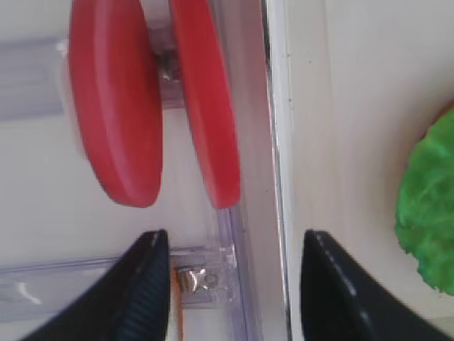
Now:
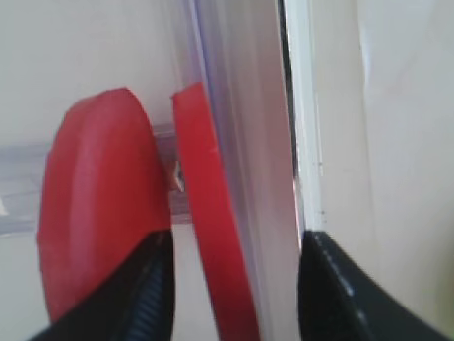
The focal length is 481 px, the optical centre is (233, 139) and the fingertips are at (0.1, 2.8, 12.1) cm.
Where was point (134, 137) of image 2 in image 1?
[132, 20]
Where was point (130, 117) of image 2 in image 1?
out of view
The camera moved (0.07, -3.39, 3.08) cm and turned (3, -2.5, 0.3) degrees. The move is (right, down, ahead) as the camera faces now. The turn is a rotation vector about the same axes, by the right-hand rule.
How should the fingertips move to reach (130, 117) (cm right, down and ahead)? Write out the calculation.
In image 1: out of view, so can't triangulate
Estimated depth ≈ 13.6 cm
Right of the camera = (x - centre x) × depth / focal length = (130 - 233) × 13.6 / 481 = -2.9 cm
Down from the camera = (y - centre y) × depth / focal length = (117 - 139) × 13.6 / 481 = -0.6 cm
Offset = (right, down, depth) - fingertips = (-2.9, -0.6, 13.6) - (0.1, 2.8, 12.1) = (-3.0, -3.4, 1.5) cm
Between the fingers? no
